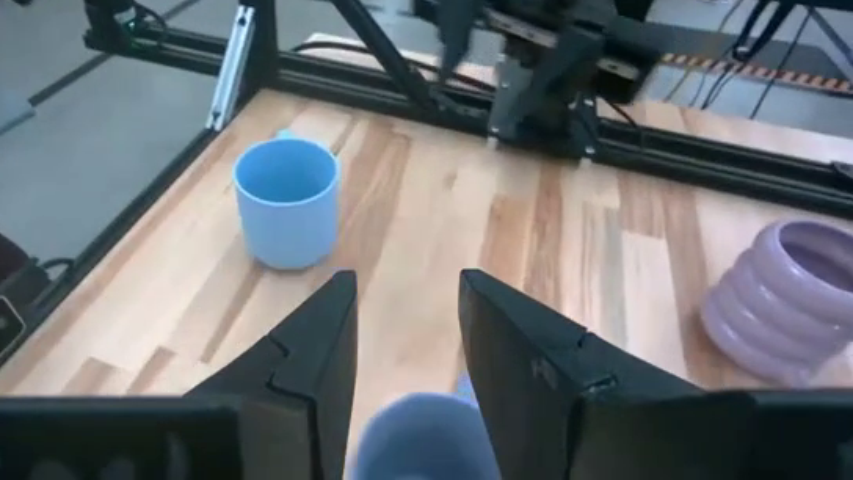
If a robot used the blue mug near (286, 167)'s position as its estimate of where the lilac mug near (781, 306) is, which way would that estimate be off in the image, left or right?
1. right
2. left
2
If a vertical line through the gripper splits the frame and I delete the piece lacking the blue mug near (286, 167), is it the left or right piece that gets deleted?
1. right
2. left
1
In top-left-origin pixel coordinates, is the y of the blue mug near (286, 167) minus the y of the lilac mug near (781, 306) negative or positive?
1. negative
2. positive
1
